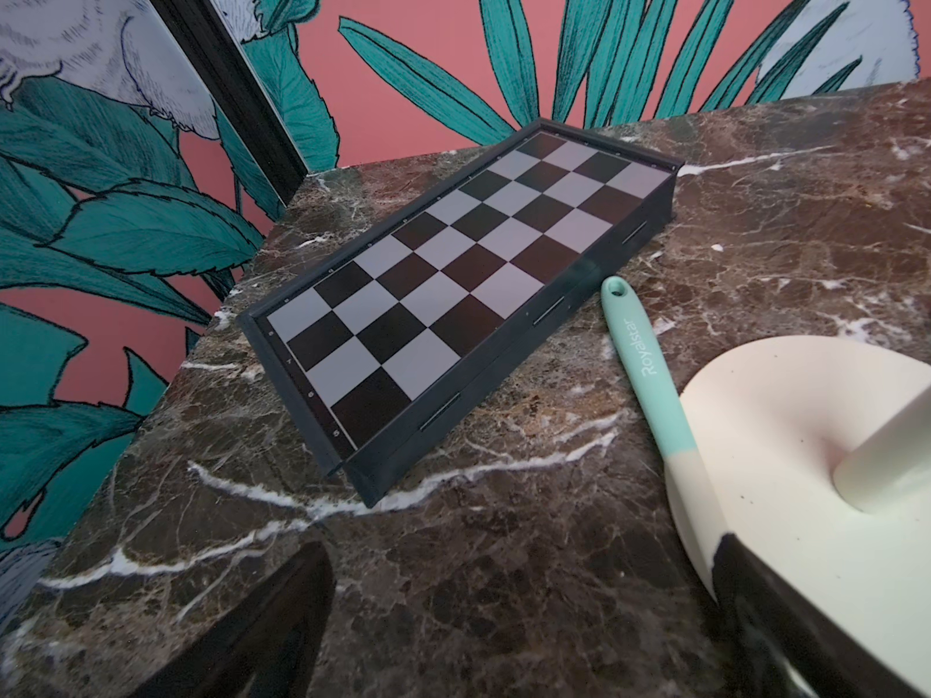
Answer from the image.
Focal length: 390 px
> Say how the jaws should travel, in their own frame, to arrive at the folded chessboard case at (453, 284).
Left 0.035 m; up 0.018 m; forward 0.136 m
> How far ahead of the fingertips is the cream skimmer, measured along the gripper's pointing direction?
0.102 m
> On which side, left or right, of the fingers is the cream skimmer?
Right
